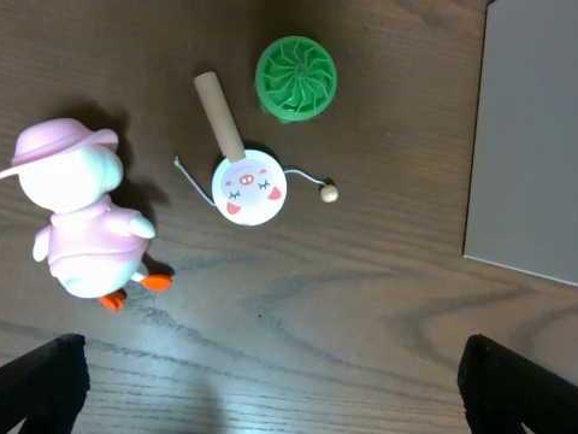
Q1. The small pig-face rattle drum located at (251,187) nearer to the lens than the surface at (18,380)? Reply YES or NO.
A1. NO

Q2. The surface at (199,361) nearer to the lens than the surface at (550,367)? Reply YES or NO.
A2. YES

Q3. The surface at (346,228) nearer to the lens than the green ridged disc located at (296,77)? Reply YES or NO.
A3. NO

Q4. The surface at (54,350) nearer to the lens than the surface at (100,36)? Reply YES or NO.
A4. YES

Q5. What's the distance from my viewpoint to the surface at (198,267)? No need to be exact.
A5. roughly 264 mm

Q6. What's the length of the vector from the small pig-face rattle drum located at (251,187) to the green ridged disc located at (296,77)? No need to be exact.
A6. roughly 74 mm

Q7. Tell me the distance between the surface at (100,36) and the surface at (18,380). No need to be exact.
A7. roughly 239 mm

